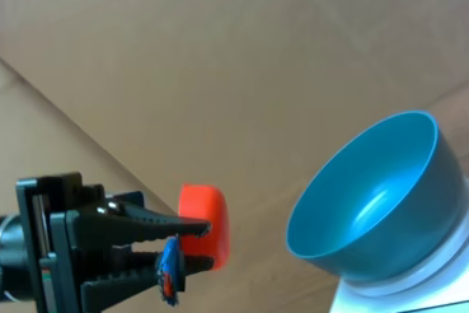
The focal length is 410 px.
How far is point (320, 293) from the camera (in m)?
0.49
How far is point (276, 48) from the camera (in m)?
0.64
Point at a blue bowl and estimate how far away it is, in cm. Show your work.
Pixel: (398, 219)
Endpoints: (320, 266), (445, 141)
Size in pixels = sqrt((445 - 320)^2 + (266 - 141)^2) = 177 px
Actual size: about 13.5 cm
Distance from the camera = focal length * actual size / size in pixels = 410 * 13.5 / 177 = 31.3 cm
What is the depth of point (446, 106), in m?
0.54
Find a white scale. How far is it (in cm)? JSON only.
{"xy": [431, 306], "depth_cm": 31.9}
